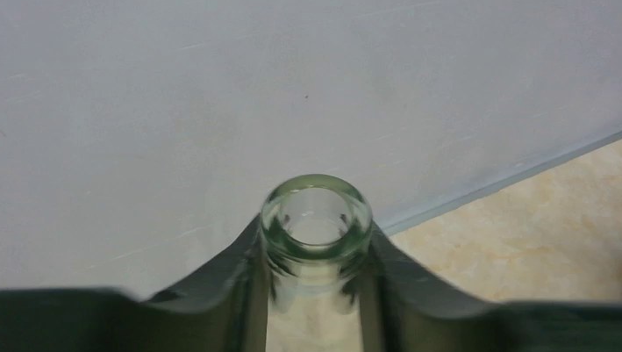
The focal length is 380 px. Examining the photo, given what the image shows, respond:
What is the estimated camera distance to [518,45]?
0.299 metres

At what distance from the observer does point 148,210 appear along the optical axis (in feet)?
0.818

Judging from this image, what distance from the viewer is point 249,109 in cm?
22.7

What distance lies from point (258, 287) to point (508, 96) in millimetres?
336

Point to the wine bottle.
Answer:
(314,315)

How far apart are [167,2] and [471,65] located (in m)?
0.227

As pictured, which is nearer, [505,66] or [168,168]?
[168,168]

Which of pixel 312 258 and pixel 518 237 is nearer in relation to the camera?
pixel 312 258

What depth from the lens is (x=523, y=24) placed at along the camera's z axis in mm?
282

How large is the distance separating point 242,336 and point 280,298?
4.7 centimetres

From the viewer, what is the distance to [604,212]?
0.433 meters

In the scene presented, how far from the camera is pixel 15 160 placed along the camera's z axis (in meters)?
0.185

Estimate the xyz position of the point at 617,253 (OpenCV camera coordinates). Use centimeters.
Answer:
(32.8, 8.3, 39.7)

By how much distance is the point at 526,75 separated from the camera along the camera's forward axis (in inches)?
13.30

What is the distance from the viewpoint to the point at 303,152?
27.6 centimetres

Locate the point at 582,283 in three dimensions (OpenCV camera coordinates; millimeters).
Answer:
(271, 108, 372)

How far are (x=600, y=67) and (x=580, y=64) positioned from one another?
4.4 cm

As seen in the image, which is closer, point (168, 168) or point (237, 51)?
point (237, 51)
